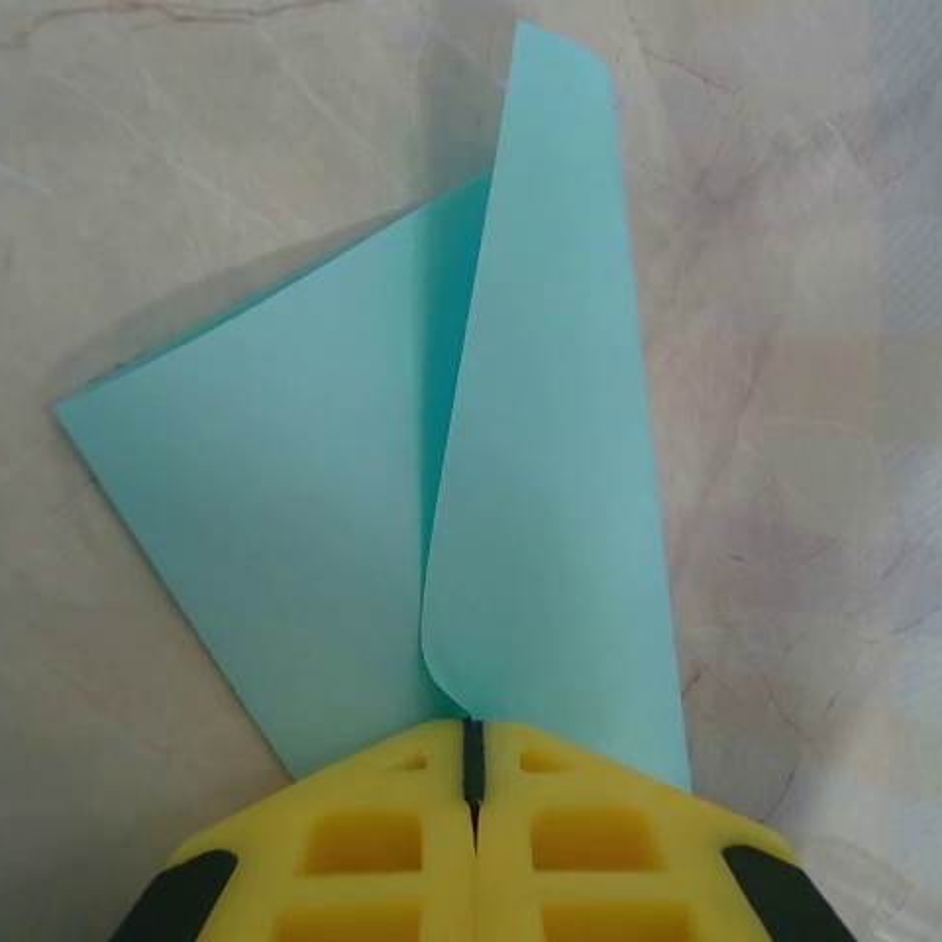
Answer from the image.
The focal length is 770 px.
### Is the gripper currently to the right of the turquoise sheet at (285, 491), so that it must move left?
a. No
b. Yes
b

